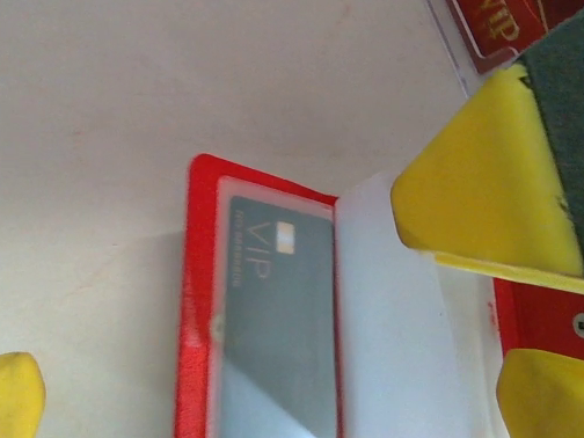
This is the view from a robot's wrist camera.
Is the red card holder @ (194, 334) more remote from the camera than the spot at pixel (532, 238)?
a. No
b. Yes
b
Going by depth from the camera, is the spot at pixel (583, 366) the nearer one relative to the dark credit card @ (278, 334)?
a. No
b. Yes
b
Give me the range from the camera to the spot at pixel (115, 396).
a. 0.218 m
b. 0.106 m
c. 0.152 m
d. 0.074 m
c
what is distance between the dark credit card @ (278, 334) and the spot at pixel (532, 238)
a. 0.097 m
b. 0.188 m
a
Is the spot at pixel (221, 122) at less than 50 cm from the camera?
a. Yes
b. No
a
